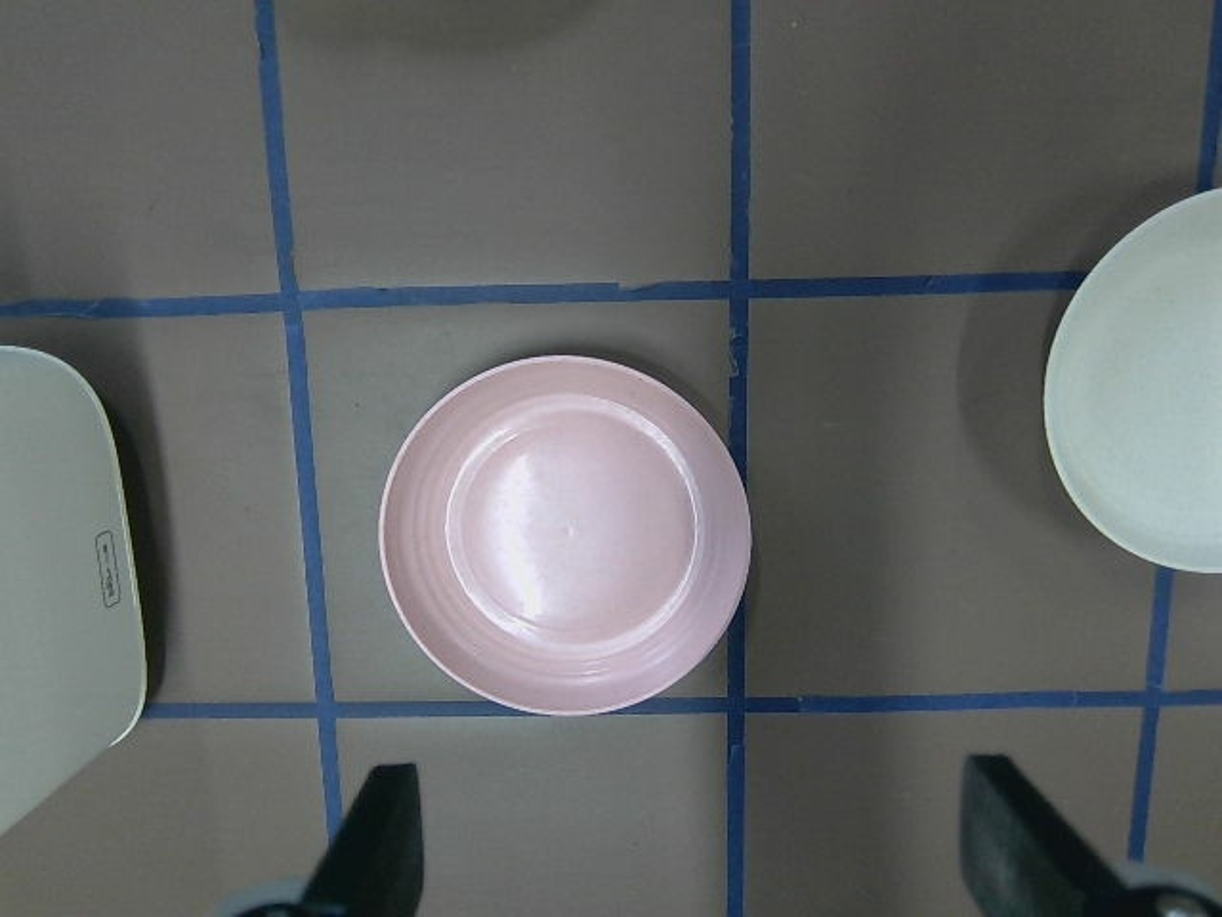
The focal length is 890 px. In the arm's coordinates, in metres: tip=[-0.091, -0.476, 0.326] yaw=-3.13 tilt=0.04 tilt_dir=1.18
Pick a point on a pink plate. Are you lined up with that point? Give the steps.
Pink plate: at (566, 526)
Spot straight below the gripper: (651, 475)
Gap right in the picture ≈ -0.048 m
Gap up in the picture ≈ -0.028 m
Picture right, in the arm's axes = (cos(yaw), sin(yaw)) = (cos(-3.13), sin(-3.13)) = (-1.000, -0.012)
Picture up, in the arm's axes = (-sin(yaw), cos(yaw)) = (0.012, -1.000)
Move = gap right × picture right + gap up × picture up = -0.048 × (-1.000, -0.012) + (-0.028) × (0.012, -1.000) = (0.048, 0.029) m
New position = tip + move = (-0.091, -0.476) + (0.048, 0.029) = (-0.043, -0.447) m
Length of the move = √(0.048² + 0.029²) = 0.056 m
Lined up (within 0.02 m)? 0.056 ≥ 0.02, so no
